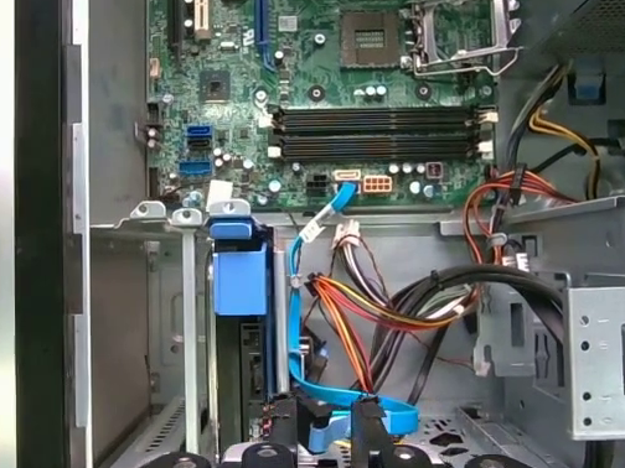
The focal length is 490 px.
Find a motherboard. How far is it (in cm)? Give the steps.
Location: (315, 63)
Opposite edges: (149, 74), (495, 74)
Apparent size = 495 − 149 = 346 px
True size ≈ 24.1 cm
Depth = focal length × true size / apparent size = 490 × 24.1 / 346 = 34.1 cm
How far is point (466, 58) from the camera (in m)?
0.325
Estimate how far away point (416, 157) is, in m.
0.335
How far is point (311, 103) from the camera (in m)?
0.343
